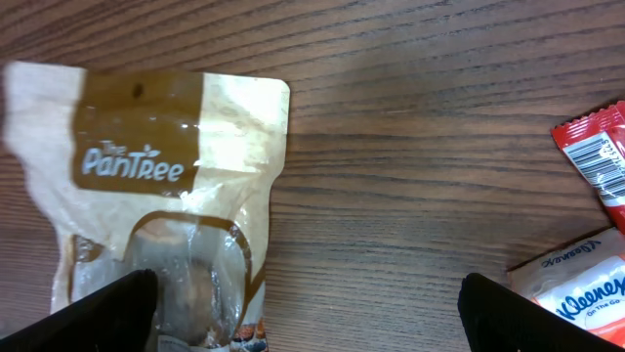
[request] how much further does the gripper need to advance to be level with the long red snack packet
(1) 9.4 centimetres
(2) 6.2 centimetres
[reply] (2)
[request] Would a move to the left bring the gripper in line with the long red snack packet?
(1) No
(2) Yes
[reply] (1)
